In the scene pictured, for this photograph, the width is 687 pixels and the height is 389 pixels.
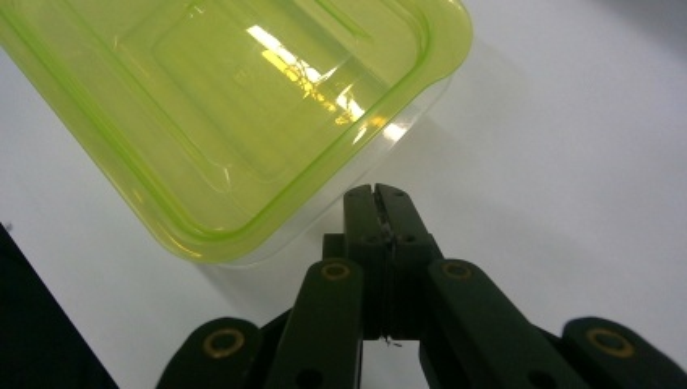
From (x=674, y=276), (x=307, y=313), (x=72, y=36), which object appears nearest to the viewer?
(x=307, y=313)

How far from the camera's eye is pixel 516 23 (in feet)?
0.518

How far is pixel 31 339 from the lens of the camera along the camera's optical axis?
5.90 inches

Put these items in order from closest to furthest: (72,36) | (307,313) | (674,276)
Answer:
1. (307,313)
2. (674,276)
3. (72,36)

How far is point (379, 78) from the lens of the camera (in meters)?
0.157

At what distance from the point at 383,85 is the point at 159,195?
109mm

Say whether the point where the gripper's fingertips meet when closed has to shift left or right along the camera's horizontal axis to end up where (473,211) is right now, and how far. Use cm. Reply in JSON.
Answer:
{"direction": "right", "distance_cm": 4.5}

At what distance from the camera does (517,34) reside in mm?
157

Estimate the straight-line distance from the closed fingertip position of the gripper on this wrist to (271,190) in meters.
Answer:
0.051

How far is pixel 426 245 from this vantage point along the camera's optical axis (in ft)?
0.250

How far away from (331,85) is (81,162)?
123 millimetres

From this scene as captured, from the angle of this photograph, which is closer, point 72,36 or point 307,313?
point 307,313

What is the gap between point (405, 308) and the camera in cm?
7.7

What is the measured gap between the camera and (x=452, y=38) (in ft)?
0.509

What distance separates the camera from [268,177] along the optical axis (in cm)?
14.8

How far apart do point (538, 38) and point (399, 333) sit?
14.7cm

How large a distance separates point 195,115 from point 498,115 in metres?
0.136

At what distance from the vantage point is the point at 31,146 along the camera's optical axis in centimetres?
16.8

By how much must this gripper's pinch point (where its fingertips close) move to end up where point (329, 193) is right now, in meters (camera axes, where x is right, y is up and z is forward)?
(-0.014, 0.007, 0.031)

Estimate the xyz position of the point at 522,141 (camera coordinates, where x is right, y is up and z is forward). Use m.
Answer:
(0.076, 0.022, 0.148)

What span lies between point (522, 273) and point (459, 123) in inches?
2.61

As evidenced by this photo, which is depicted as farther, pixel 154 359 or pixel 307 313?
pixel 154 359

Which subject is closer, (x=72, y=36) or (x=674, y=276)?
(x=674, y=276)

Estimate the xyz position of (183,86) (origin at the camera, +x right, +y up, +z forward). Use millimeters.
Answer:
(-76, 51, 167)

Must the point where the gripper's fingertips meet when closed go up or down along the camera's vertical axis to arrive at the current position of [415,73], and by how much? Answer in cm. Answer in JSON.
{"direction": "up", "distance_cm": 5.8}

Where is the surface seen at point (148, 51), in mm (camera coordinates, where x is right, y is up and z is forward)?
(-96, 70, 172)

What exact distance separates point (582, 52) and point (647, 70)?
27 millimetres
